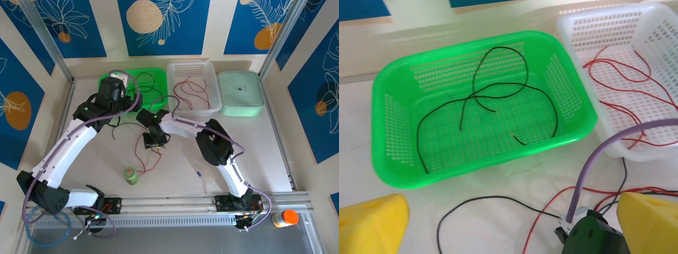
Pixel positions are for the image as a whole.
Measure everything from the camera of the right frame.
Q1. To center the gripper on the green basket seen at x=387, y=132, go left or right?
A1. left

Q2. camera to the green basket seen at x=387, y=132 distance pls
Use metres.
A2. 0.351

